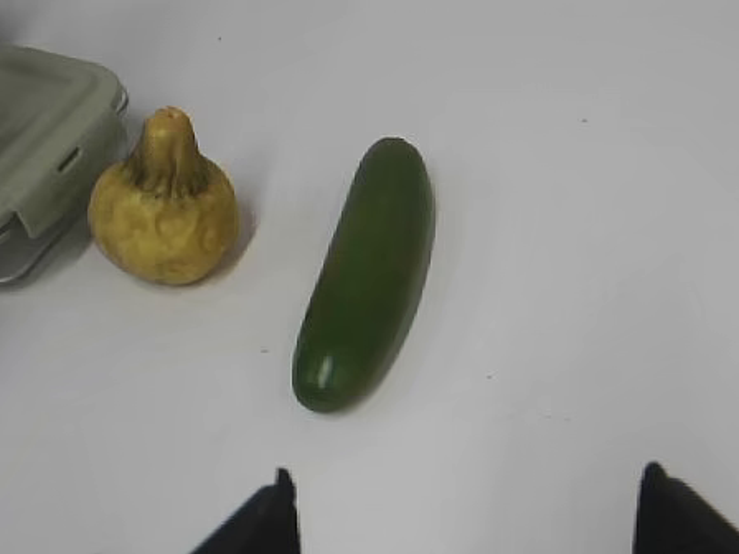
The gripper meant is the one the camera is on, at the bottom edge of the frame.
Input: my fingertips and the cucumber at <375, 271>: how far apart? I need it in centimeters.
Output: The fingertips are 29 centimeters from the cucumber at <375, 271>.
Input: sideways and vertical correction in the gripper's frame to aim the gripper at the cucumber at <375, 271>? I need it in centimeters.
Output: In gripper coordinates, pointing the fingers straight at the cucumber at <375, 271> calls for a shift of 4 centimeters to the left and 5 centimeters down.
